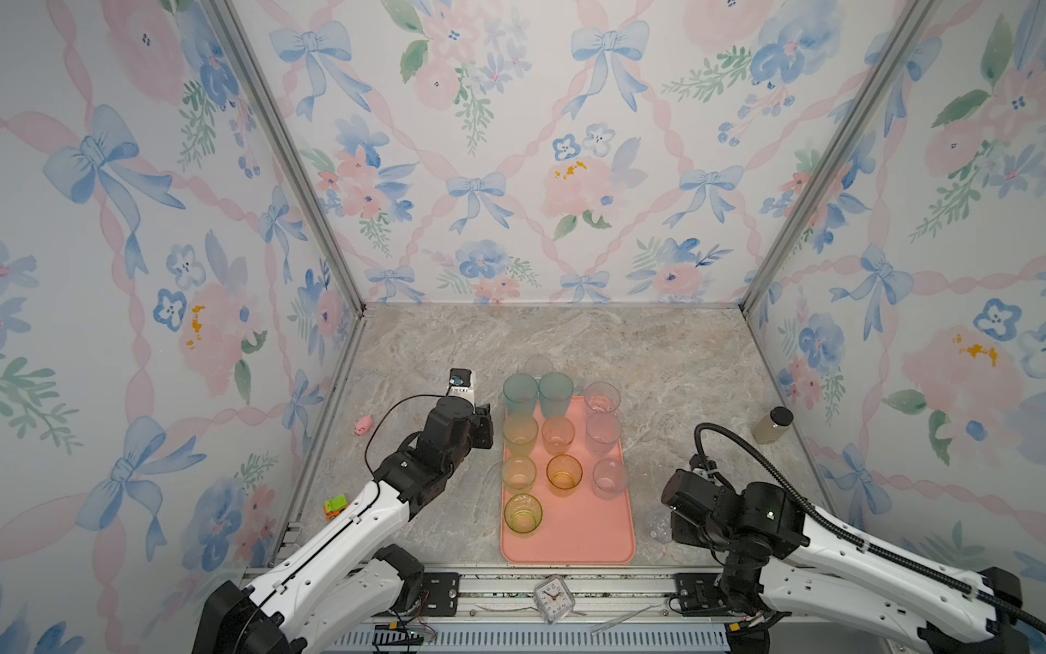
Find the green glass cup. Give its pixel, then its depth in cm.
(523, 513), 84.6 cm
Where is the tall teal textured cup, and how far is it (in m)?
(519, 391), 0.918 m
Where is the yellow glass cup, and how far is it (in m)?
(565, 472), 0.894 m
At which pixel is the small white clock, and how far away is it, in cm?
(553, 597), 73.7 cm
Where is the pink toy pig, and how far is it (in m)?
(362, 427), 0.956 m
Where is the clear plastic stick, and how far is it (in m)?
(615, 622), 0.732 m
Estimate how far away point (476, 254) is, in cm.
115.0
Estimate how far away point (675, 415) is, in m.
1.012
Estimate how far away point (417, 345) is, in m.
1.150
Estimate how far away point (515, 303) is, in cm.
127.4
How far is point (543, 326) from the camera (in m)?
1.206
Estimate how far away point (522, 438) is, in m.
0.952
